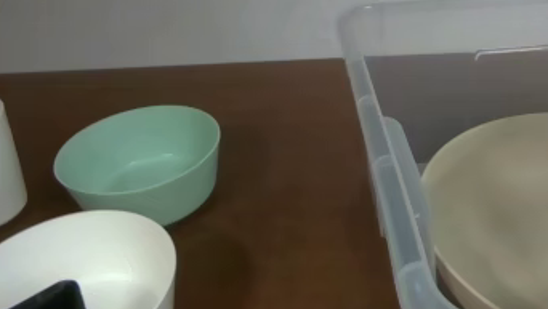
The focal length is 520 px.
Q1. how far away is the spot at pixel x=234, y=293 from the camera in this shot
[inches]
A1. 13.0 inches

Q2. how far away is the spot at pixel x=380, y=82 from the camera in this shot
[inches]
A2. 14.7 inches

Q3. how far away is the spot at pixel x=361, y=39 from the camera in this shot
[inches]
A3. 14.0 inches

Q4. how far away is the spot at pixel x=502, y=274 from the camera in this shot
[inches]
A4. 11.2 inches

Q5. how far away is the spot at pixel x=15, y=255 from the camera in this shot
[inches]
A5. 12.7 inches

